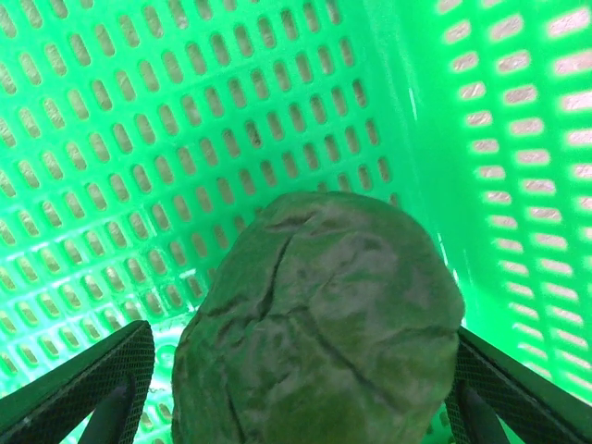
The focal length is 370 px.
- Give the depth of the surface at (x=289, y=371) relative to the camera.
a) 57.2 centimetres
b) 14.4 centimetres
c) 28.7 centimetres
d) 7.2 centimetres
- d
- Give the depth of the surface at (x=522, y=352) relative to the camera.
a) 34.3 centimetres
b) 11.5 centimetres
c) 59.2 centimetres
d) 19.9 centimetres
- b
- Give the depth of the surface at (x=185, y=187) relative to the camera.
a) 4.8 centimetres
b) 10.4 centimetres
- b
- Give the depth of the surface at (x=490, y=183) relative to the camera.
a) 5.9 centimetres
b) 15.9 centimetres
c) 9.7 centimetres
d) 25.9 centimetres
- c
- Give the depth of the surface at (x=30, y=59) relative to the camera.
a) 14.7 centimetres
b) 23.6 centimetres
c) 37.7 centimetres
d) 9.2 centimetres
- d
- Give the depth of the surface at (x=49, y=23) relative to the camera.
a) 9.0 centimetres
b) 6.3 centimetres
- a
